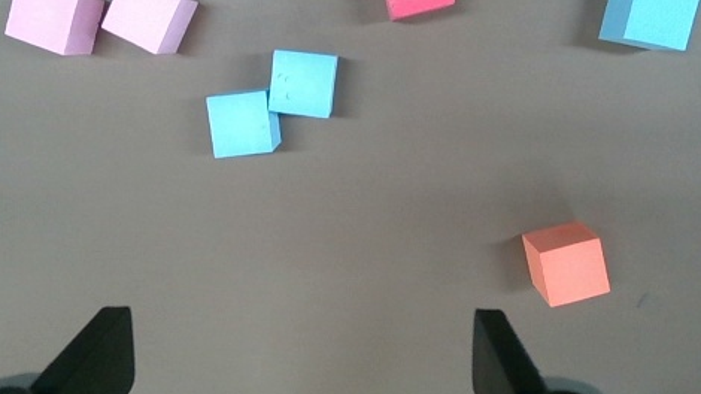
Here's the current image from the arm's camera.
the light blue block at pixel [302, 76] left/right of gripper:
left
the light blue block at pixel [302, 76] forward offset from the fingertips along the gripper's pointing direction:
0.41m
